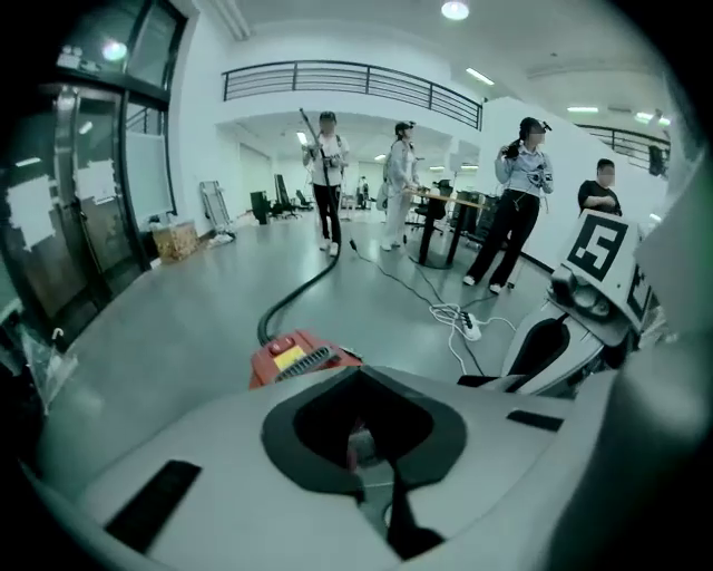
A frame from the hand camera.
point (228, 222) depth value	112.5 inches
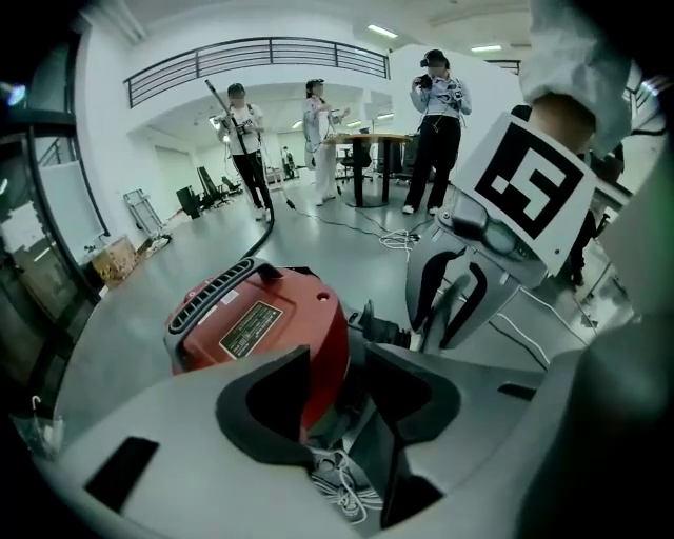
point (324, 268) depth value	35.6 inches
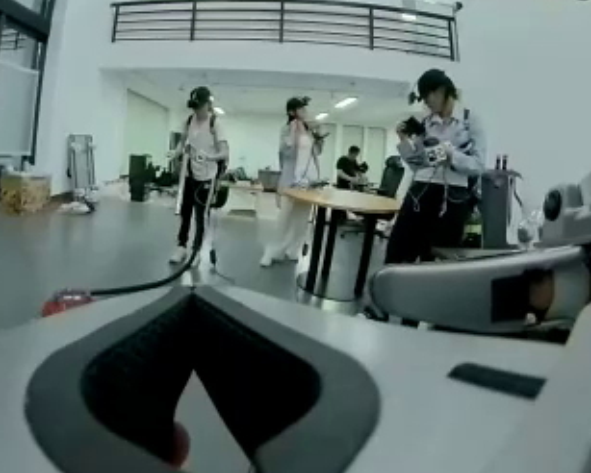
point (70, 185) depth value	135.8 inches
